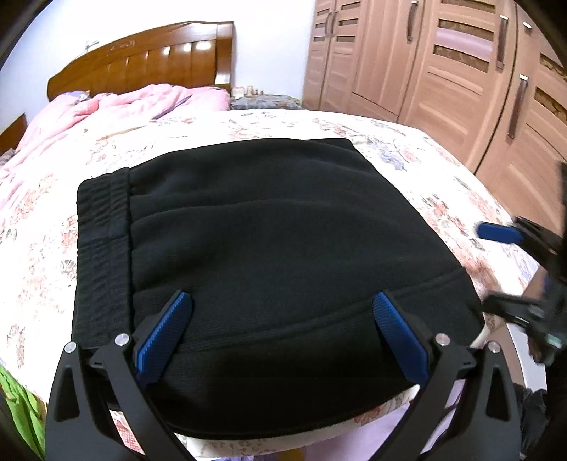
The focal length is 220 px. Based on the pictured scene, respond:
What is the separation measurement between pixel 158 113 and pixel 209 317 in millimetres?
1001

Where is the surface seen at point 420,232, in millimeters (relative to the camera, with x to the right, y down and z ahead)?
(119, -1, 162)

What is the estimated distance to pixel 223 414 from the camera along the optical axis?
2.60 inches

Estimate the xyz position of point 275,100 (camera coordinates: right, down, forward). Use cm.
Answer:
(-4.9, -97.8, 140.5)

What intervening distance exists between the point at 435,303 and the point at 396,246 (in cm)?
5.0

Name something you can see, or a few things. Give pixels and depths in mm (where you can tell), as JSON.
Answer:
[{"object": "wooden wardrobe", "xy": [443, 60]}, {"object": "black fleece pants", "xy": [269, 248], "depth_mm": 132}, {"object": "floral bedspread", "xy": [408, 156], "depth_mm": 387}]

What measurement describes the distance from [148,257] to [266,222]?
0.255 ft

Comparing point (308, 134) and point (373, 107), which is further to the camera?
point (373, 107)

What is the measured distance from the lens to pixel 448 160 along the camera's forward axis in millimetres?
443

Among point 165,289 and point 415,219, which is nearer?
point 165,289

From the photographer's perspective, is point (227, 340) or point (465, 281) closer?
point (227, 340)

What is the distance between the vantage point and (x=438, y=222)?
0.249 metres

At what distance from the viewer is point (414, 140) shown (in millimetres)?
481

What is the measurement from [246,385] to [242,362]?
0.011 m

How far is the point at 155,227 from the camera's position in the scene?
122 millimetres

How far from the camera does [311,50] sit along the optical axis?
1.261 metres

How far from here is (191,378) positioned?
74 millimetres

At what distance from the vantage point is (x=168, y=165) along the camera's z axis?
16.1 cm
